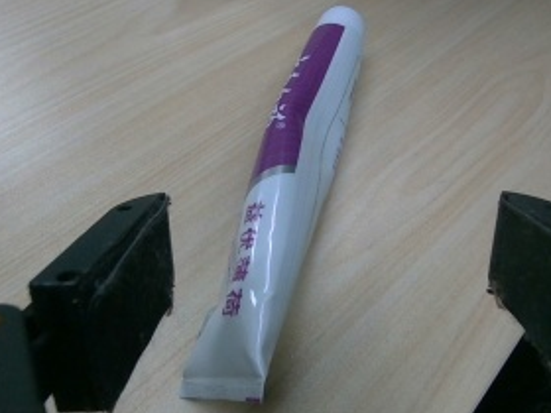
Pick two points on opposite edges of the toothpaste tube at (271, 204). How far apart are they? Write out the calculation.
Physical size ≈ 2.6 cm
Endpoints: (246, 196), (315, 218)
Size in pixels = sqrt((315 - 246)^2 + (218 - 196)^2) = 72 px
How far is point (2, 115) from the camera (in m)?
0.21
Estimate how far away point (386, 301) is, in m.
0.15
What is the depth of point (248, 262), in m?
0.13
